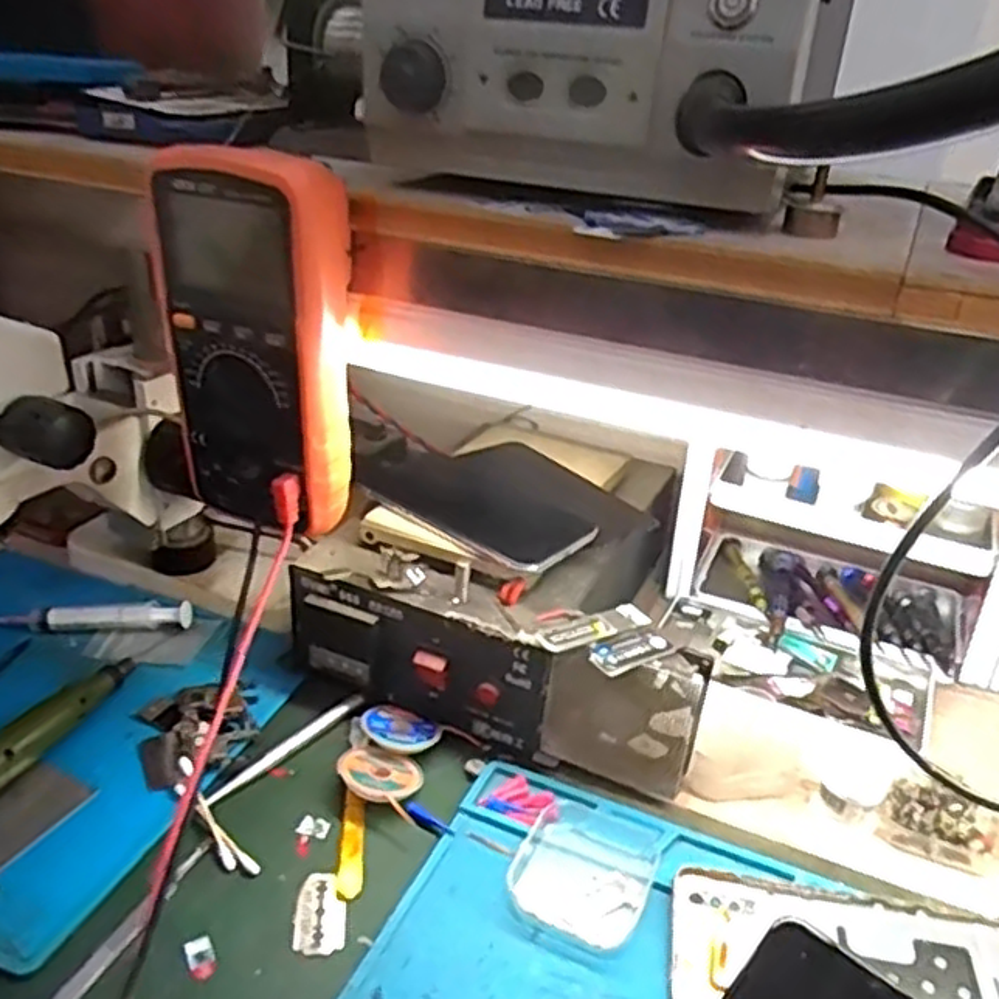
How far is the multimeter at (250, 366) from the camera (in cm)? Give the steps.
Edges: (252, 149), (255, 524)
Real size: about 18.3 cm
Size in pixels = sqrt((255 - 252)^2 + (524 - 149)^2) = 375 px
Focal length: about 890 px
Distance = focal length * real size / size in pixels = 890 * 18.3 / 375 = 43.4 cm
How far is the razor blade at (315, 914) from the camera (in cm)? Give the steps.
Edges: (321, 872), (318, 956)
Real size: about 4.0 cm
Size in pixels = sqrt((321 - 318)^2 + (956 - 872)^2) = 84 px
Distance = focal length * real size / size in pixels = 890 * 4.0 / 84 = 42.4 cm
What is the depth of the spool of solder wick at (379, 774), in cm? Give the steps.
Edges: (336, 763), (421, 788)
Real size: about 4.8 cm
Size in pixels = sqrt((421 - 336)^2 + (788 - 763)^2) = 89 px
Distance = focal length * real size / size in pixels = 890 * 4.8 / 89 = 48.0 cm
